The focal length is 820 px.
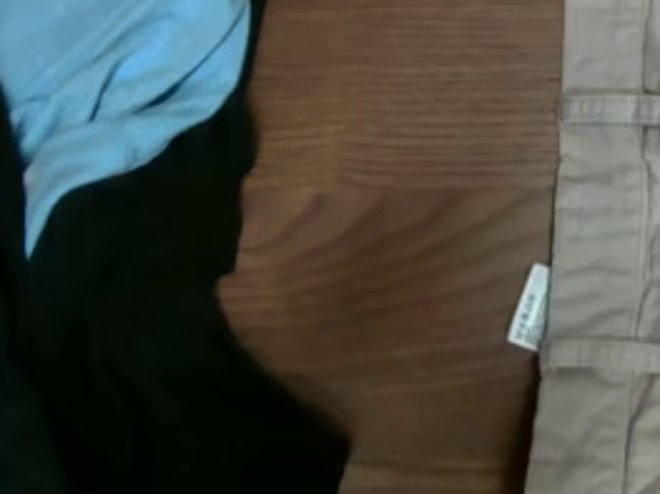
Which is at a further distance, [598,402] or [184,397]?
[184,397]

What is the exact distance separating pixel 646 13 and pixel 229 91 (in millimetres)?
182

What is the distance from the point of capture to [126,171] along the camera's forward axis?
36.1cm

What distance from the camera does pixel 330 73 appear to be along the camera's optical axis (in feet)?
1.235

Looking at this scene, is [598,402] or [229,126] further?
[229,126]

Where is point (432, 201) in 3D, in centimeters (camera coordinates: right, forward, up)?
(4.7, 36.4, 2.0)

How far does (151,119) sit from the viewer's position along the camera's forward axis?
0.357 metres

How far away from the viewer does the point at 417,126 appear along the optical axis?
366 mm

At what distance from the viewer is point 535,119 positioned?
1.153ft

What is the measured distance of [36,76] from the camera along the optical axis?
1.260 feet

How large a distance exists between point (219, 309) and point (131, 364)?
0.043 m

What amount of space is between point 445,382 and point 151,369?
129 millimetres

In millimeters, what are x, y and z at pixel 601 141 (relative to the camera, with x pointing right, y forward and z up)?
(118, 344, 47)

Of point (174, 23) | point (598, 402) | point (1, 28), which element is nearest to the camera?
point (598, 402)

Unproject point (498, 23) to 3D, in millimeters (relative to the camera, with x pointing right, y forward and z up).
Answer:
(74, 356, 99)

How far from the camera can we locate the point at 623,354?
33.9 centimetres

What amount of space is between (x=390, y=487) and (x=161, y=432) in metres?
0.103

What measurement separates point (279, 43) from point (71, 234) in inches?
4.75

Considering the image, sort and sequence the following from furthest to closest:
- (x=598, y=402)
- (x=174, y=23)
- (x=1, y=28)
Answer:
1. (x=1, y=28)
2. (x=174, y=23)
3. (x=598, y=402)

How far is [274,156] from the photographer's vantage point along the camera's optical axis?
1.258ft

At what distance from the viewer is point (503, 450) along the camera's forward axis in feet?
1.169

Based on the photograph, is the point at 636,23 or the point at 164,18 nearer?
the point at 636,23

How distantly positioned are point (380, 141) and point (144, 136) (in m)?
0.097
